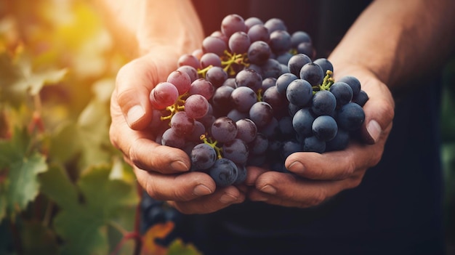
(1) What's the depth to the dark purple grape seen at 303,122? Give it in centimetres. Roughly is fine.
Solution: Somewhere near 47 centimetres.
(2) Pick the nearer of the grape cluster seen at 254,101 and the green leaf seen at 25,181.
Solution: Should be the grape cluster.
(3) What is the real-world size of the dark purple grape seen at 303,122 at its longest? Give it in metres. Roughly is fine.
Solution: 0.02 metres, roughly.
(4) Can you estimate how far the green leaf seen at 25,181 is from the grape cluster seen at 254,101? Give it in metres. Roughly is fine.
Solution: Around 0.23 metres, point to point.
